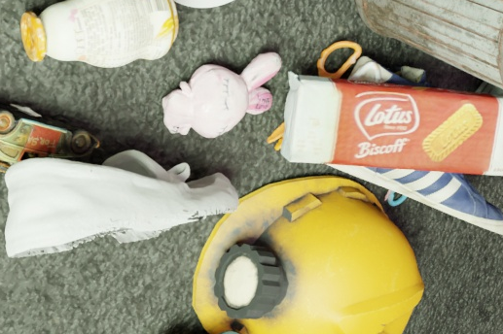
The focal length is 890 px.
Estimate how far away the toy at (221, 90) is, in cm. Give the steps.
Opposite edges: (163, 115), (272, 94)
Physical size parallel to the image plane ≈ 9.4 cm
Size in the image = √((272 − 163)² + (115 − 94)²) = 111 px
Distance from the camera = focal length × physical size / size in the image = 890 × 9.4 / 111 = 75.4 cm
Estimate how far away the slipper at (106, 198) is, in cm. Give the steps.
Opposite edges: (6, 217), (236, 189)
Physical size parallel to the image plane ≈ 17.9 cm
Size in the image = √((236 − 6)² + (217 − 189)²) = 232 px
Distance from the camera = focal length × physical size / size in the image = 890 × 17.9 / 232 = 68.7 cm
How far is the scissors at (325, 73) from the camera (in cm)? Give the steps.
Opposite edges: (354, 41), (266, 142)
Physical size parallel to the image plane ≈ 12.4 cm
Size in the image = √((354 − 266)² + (142 − 41)²) = 134 px
Distance from the camera = focal length × physical size / size in the image = 890 × 12.4 / 134 = 82.4 cm
